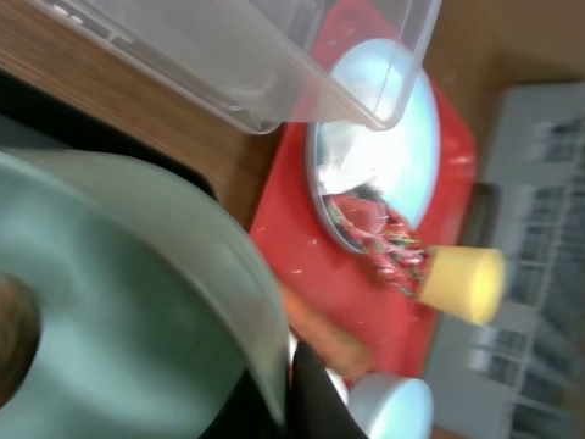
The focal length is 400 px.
Depth of point (284, 90) from the viewer?

20.7 cm

How far away from the viewer does point (221, 139) sit?

26.1 cm

How far away does point (313, 412) sit from the point where this was shot?

6.1 cm

the depth at point (329, 103)?

19.4 cm

So how far away from us is point (360, 17) in this picture?

25.6 cm

which is nearer, point (257, 93) or point (489, 192)

point (257, 93)

